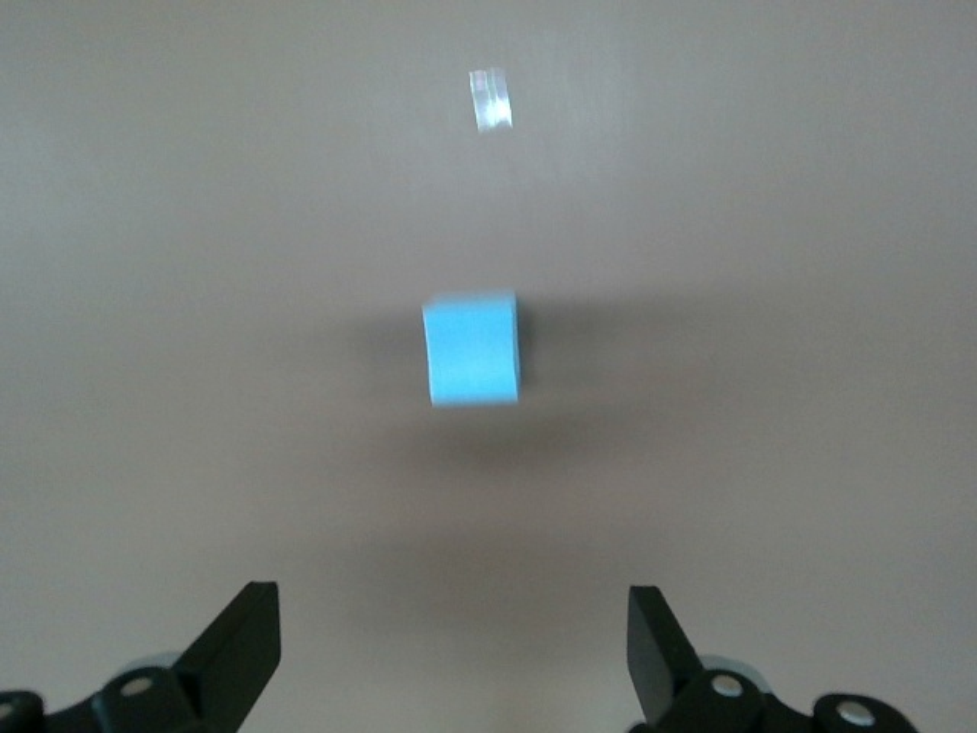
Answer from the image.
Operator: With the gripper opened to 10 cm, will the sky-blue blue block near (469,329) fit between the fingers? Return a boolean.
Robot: true
